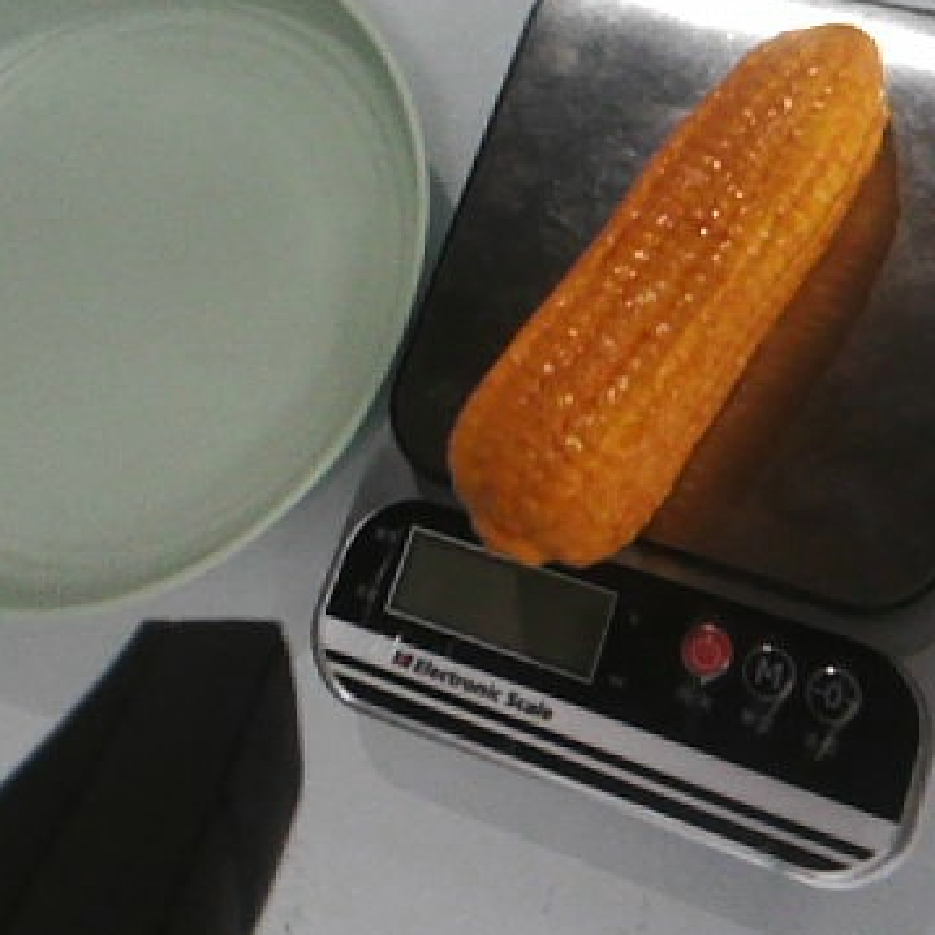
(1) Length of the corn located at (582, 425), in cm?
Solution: 13.5 cm
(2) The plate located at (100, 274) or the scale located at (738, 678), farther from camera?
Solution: the plate
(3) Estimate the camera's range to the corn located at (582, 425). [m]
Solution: 0.256 m
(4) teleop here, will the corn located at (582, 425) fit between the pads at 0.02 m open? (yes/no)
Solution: no
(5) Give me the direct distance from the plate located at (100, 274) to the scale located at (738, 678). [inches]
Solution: 8.6 in
